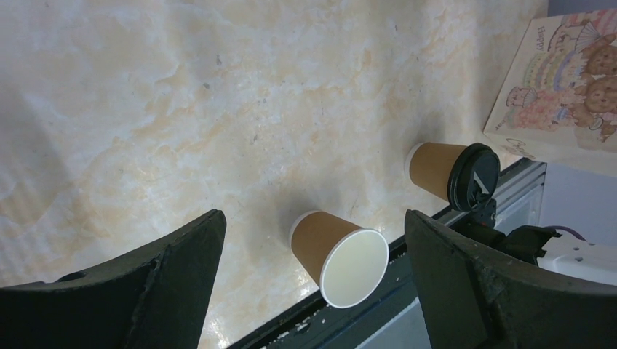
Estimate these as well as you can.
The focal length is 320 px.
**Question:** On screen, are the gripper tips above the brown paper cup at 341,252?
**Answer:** Yes.

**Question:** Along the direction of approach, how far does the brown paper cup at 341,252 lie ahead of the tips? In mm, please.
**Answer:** Around 56 mm to go.

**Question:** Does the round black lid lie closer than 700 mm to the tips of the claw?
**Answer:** Yes.

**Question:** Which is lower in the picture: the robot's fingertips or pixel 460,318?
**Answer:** Pixel 460,318 is lower in the picture.

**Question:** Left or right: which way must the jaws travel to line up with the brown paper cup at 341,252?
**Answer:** Going by the photo, right.

